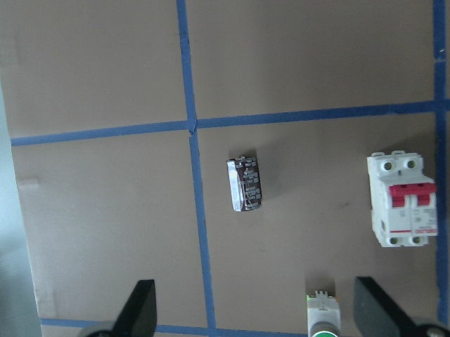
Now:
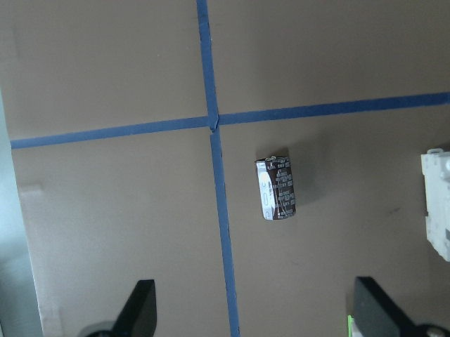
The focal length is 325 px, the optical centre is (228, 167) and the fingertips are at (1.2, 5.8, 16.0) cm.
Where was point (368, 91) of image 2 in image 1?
[323, 102]
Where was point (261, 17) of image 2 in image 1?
[233, 36]
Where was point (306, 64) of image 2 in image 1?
[270, 78]
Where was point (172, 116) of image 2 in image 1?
[156, 119]
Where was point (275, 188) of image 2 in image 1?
[242, 184]
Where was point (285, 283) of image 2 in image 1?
[253, 268]
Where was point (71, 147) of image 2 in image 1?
[66, 146]
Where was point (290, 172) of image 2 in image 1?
[257, 170]
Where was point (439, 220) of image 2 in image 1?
[378, 213]
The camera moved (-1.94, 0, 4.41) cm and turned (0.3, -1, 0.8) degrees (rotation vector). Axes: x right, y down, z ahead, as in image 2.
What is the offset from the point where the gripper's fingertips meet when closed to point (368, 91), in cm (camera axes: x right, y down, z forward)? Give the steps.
In image 1: (323, 102)
Lens distortion: small
Without the rotation = (323, 102) rotated by (-0.3, 1, -0.8) degrees = (328, 102)
Disparity in x = 328 - 368 = -40 px
Pixels from centre = 328 - 228 = 100 px
Depth = (focal length * move right - pixels from centre * move ahead) / disparity = (325 * (-1.94) - 100 * 4.41) / (-40) = (-630.5 - 441) / (-40) = -1071.5 / (-40) = 26.8 cm
Right of the camera = (x - centre x) * depth / focal length = (368 - 228) * 26.8 / 325 = 11.5 cm
Down from the camera = (y - centre y) * depth / focal length = (91 - 167) * 26.8 / 325 = -6.3 cm
Offset = (right, down, depth) - fingertips = (11.5, -6.3, 26.8) - (1.2, 5.8, 16.0) = (10.3, -12.1, 10.8) cm
Would closing now pinch that exact spot? no
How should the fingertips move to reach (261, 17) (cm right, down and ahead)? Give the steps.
In image 1: (233, 36)
Lens distortion: small
Without the rotation = (233, 36) rotated by (-0.3, 1, -0.8) degrees = (237, 38)
Disparity in x = 237 - 261 = -24 px
Pixels from centre = 237 - 228 = 9 px
Depth = (focal length * move right - pixels from centre * move ahead) / disparity = (325 * (-1.94) - 9 * 4.41) / (-24) = (-630.5 - 39.69) / (-24) = -670.19 / (-24) = 27.9 cm
Right of the camera = (x - centre x) * depth / focal length = (261 - 228) * 27.9 / 325 = 2.8 cm
Down from the camera = (y - centre y) * depth / focal length = (17 - 167) * 27.9 / 325 = -12.9 cm
Offset = (right, down, depth) - fingertips = (2.8, -12.9, 27.9) - (1.2, 5.8, 16.0) = (1.6, -18.7, 11.9) cm
Would closing now pinch that exact spot? no
